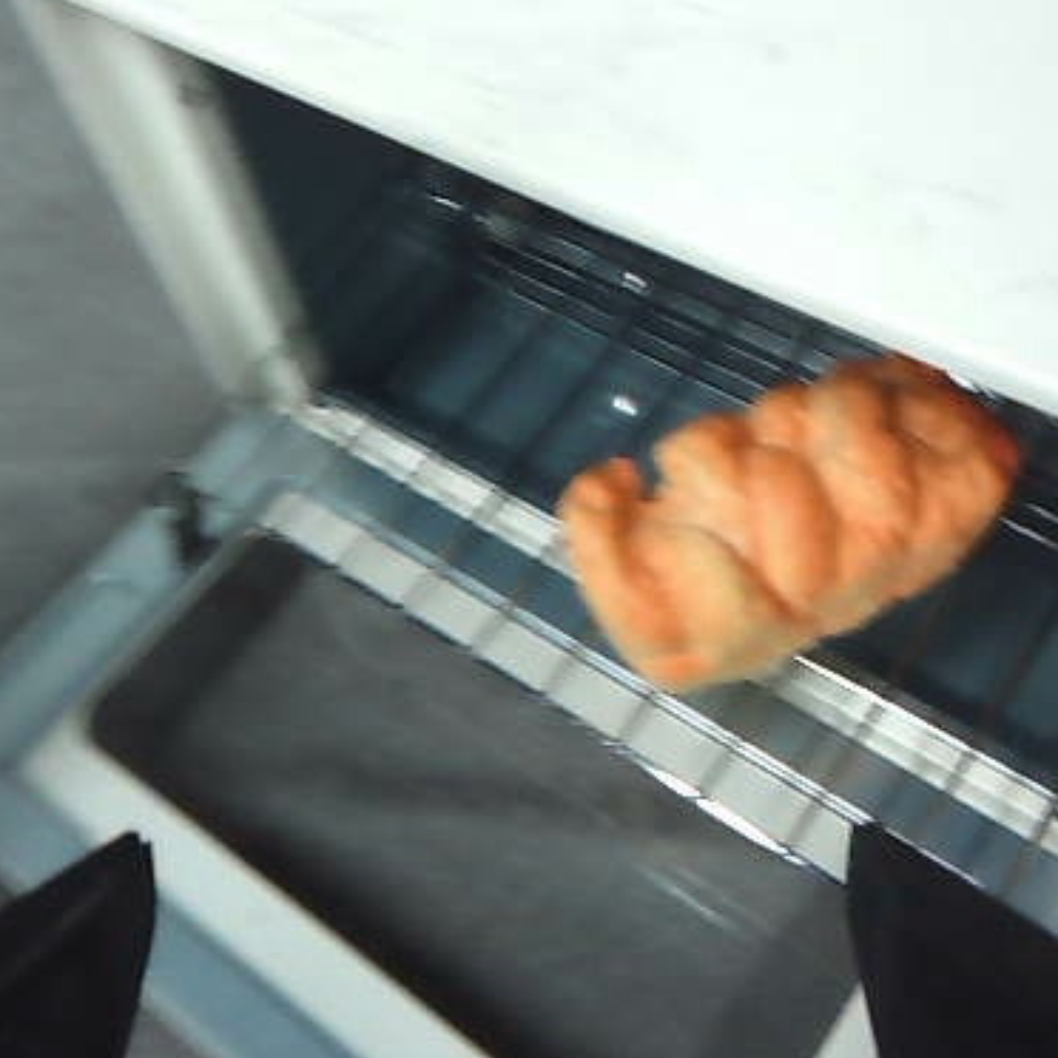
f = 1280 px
The real-world distance between the bread at pixel [803, 510] and the oven at pixel [507, 934] is approximately 0.158m.
Between the bread at pixel [803, 510] and the oven at pixel [507, 934], the object deeper in the scene is the oven.
The width of the bread at pixel [803, 510] is 0.057m.
The object referred to as the bread at pixel [803, 510] is roughly 0.103m long.
